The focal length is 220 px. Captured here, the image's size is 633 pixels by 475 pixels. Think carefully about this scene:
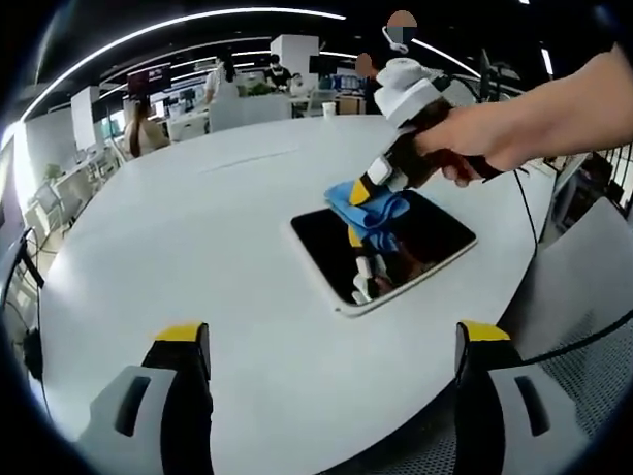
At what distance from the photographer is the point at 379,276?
0.710 feet

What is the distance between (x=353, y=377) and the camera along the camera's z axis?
0.463 ft

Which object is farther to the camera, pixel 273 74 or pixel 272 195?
pixel 273 74

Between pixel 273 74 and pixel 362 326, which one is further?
pixel 273 74

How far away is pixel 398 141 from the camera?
0.195 m

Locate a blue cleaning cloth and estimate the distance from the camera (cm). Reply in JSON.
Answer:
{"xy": [374, 211], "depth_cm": 27.2}

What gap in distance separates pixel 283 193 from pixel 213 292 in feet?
0.714

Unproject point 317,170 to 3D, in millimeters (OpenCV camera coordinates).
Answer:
(1, -142, 453)

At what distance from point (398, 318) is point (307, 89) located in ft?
17.232

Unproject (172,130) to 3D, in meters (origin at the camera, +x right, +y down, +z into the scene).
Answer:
(-2.677, -1.970, 3.047)

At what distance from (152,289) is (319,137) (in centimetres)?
68.7

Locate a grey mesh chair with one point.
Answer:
(599, 291)

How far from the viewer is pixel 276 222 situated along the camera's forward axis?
0.304 meters

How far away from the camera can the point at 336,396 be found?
0.427ft

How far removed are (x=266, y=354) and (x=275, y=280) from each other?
8.2 cm

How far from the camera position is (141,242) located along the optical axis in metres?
0.281

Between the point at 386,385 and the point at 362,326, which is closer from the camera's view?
the point at 386,385

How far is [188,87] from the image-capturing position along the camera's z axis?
3.512 m

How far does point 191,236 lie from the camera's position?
0.939ft

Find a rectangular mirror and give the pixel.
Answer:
(415, 240)

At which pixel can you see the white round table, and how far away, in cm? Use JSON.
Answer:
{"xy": [196, 240], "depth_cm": 28.0}
